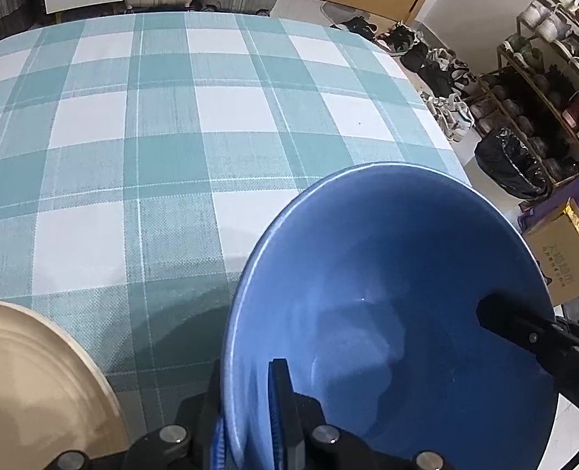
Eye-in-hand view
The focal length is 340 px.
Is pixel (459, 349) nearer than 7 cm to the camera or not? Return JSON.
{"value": false}
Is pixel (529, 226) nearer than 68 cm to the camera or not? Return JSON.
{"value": false}
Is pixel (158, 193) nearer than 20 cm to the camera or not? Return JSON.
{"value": false}
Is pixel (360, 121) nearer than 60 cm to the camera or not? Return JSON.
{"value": true}
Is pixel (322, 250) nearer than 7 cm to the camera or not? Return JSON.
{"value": false}
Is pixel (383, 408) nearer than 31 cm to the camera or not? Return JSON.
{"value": true}
